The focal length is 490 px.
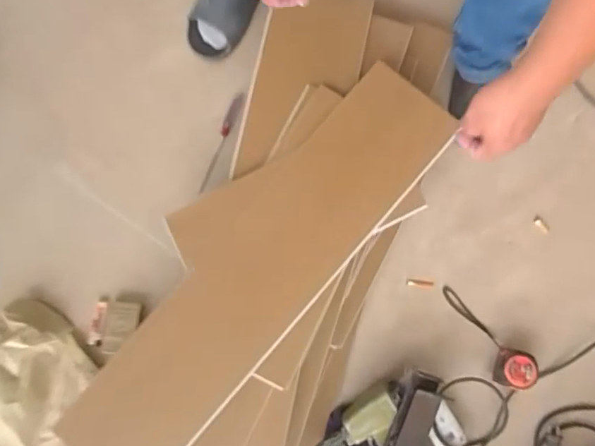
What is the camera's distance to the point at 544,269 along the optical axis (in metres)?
0.899

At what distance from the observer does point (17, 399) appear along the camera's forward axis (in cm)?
84.2

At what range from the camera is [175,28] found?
1132 millimetres

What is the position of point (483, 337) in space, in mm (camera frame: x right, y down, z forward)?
(333, 203, 882)

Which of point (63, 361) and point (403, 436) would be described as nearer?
point (403, 436)

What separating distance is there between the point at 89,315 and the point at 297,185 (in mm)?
446

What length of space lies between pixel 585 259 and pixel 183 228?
0.730 m

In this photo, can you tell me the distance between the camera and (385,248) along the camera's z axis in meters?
0.891

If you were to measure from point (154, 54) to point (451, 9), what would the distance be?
68.5 centimetres

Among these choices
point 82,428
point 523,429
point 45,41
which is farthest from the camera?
point 45,41

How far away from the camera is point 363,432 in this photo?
79.9 centimetres

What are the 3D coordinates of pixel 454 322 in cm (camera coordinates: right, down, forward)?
(28.4, 17.8, 89.1)

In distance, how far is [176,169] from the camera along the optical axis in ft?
3.351

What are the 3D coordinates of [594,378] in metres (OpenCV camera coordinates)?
(0.526, 0.273, 0.876)

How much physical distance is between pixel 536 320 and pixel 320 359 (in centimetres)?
39.3

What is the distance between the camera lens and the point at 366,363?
34.76 inches

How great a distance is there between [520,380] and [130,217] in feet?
2.516

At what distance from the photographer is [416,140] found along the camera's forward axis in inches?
33.47

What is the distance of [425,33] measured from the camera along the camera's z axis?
909mm

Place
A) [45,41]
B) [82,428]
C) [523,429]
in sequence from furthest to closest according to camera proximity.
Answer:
[45,41] > [523,429] > [82,428]

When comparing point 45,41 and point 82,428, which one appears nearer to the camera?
point 82,428

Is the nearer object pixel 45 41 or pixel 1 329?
pixel 1 329

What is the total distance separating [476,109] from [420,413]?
1.679 ft
